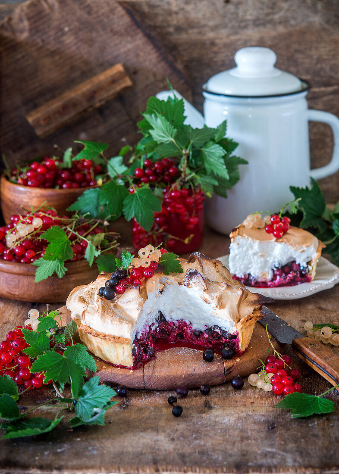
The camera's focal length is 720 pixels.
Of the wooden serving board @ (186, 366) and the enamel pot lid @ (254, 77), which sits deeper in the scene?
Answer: Of the wooden serving board @ (186, 366) and the enamel pot lid @ (254, 77), the one sitting further away is the enamel pot lid.
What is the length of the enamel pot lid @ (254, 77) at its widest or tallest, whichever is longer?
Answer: The estimate for the length of the enamel pot lid @ (254, 77) is 12.6 cm.
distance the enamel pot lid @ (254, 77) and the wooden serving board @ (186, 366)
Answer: The direct distance between the enamel pot lid @ (254, 77) and the wooden serving board @ (186, 366) works out to 39.2 cm.
